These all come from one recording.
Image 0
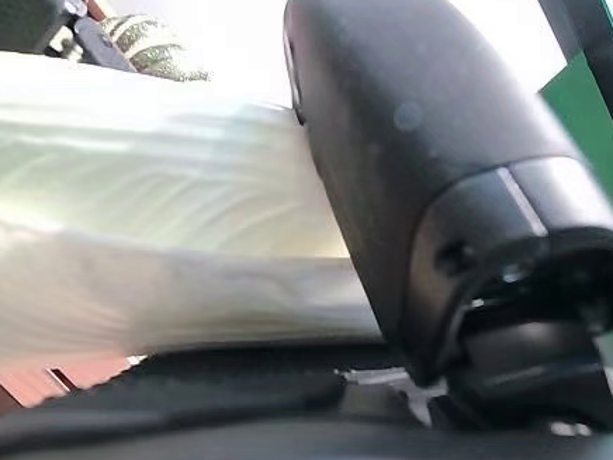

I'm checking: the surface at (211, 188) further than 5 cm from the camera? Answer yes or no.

yes

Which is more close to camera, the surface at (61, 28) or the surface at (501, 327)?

the surface at (501, 327)

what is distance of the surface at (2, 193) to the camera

approximately 9.2 cm

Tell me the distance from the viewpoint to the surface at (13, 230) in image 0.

approximately 9.1 cm

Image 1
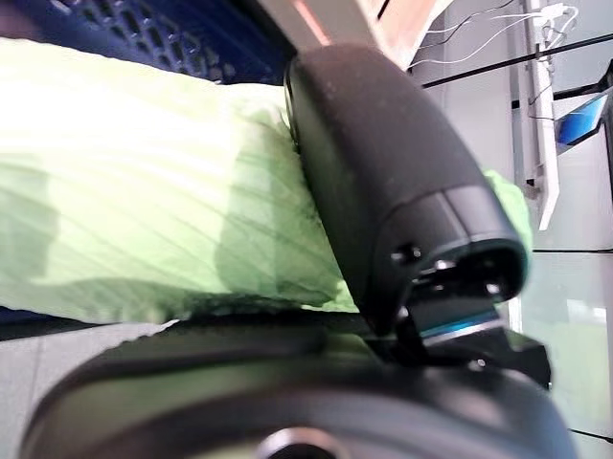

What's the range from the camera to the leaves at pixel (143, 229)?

approximately 8.8 cm

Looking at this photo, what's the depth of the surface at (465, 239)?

approximately 5.0 cm

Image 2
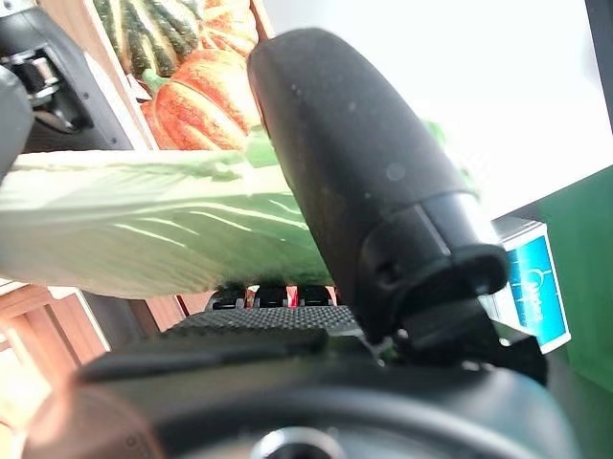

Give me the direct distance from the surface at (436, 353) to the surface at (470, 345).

approximately 0.7 cm

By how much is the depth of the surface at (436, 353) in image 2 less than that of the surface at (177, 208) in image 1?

3.0 cm

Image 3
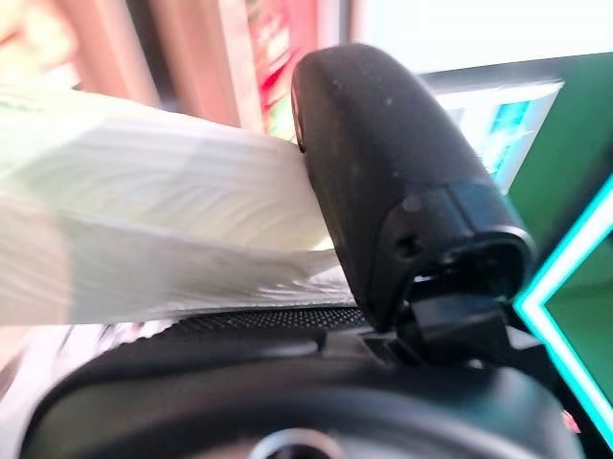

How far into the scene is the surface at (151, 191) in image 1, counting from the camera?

approximately 8.8 cm

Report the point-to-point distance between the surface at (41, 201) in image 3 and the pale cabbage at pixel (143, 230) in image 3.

approximately 3.6 cm

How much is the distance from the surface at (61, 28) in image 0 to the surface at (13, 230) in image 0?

approximately 10.3 cm

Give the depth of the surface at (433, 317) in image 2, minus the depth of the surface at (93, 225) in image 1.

-2.5 cm

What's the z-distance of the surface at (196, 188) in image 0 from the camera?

approximately 9.1 cm

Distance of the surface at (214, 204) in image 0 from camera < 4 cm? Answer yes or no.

no

